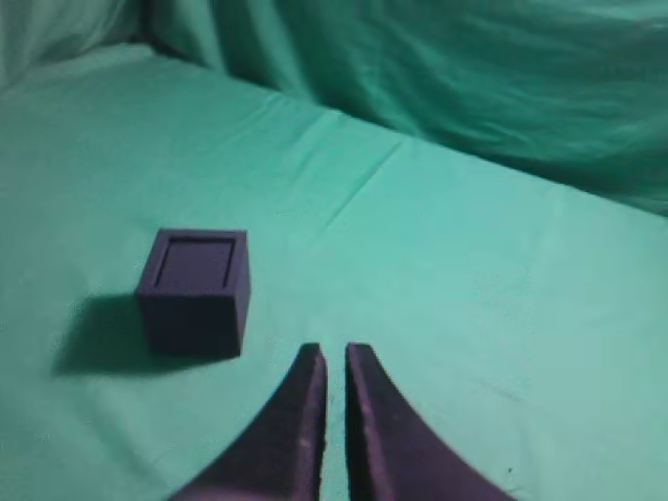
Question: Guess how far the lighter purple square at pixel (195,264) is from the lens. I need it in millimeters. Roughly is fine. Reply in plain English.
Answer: The lighter purple square at pixel (195,264) has a depth from the camera of 456mm.

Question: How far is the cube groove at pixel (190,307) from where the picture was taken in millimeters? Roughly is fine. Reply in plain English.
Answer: The cube groove at pixel (190,307) lies at roughly 436mm from the camera.

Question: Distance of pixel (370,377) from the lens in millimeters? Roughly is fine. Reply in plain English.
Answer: The range from the camera to pixel (370,377) is 97mm.

